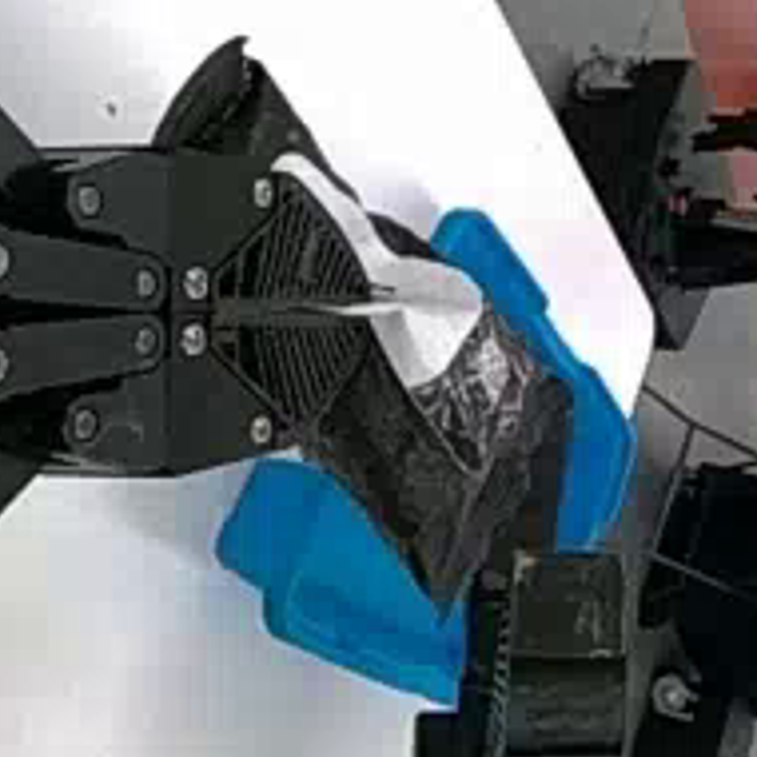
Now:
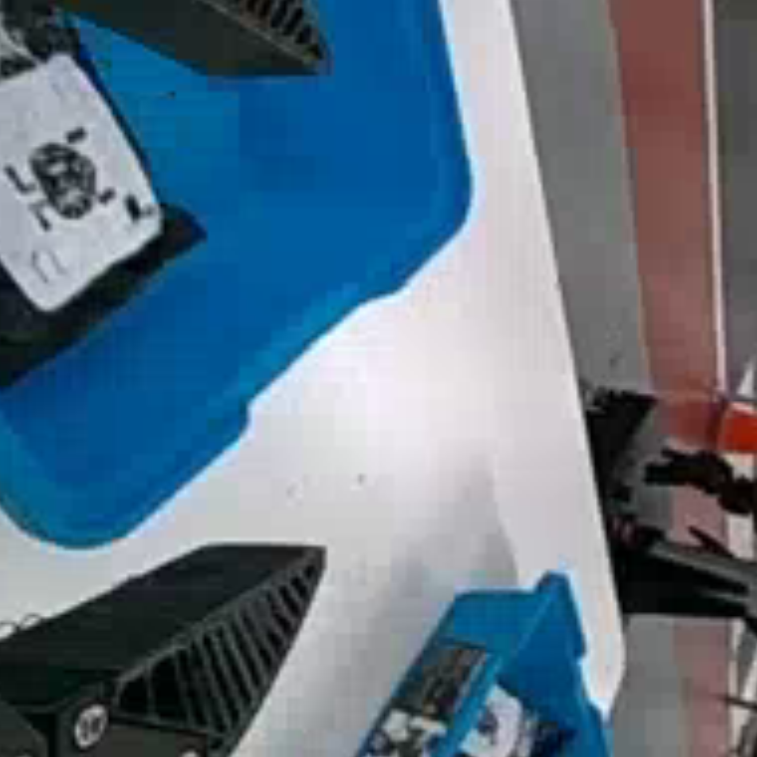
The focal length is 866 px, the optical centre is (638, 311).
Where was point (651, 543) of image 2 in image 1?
[712, 215]
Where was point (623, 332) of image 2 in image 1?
[654, 7]
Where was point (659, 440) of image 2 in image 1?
[705, 108]
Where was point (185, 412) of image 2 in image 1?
out of view
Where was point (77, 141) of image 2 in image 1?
out of view
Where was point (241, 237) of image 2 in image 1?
out of view
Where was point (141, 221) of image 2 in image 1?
out of view
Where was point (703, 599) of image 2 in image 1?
out of view
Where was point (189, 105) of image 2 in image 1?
out of view
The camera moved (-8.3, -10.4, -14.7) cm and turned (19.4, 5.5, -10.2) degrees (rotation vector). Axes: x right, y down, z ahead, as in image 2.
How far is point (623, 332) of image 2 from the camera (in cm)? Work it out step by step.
In image 1: (654, 7)
Lens distortion: small
With the camera's turn undone = (654, 7) rotated by (-19.4, -5.5, 10.2) degrees = (597, 310)
Disparity in x = 597 - 623 = -26 px
Pixels from centre = 597 - 638 = -41 px
Depth = (focal length * move right - pixels from centre * move ahead) / disparity = (866 * (-8.3) - (-41) * (-14.7)) / (-26) = (-7187.8 - 602.7) / (-26) = -7790.5 / (-26) = 299.6 cm
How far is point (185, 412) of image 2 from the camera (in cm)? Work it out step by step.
In image 1: out of view, so can't triangulate
Depth by eye ~ 29.6 cm
